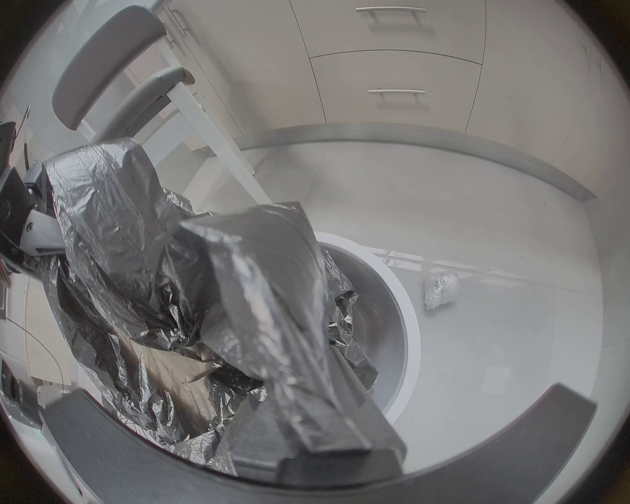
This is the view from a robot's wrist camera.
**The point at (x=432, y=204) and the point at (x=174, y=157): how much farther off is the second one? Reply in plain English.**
About 27.7 cm further away.

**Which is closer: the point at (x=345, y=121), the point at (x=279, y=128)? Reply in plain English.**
The point at (x=345, y=121), it seems.

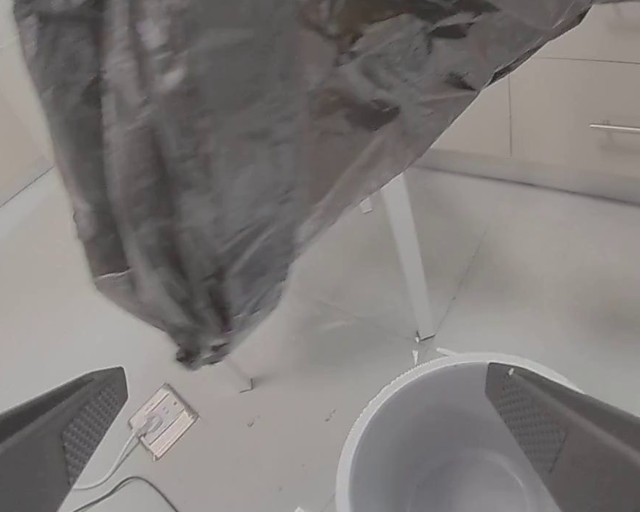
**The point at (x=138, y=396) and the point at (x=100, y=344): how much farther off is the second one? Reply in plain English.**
About 12.4 cm further away.

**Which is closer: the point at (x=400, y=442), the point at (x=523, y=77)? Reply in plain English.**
The point at (x=400, y=442), it seems.

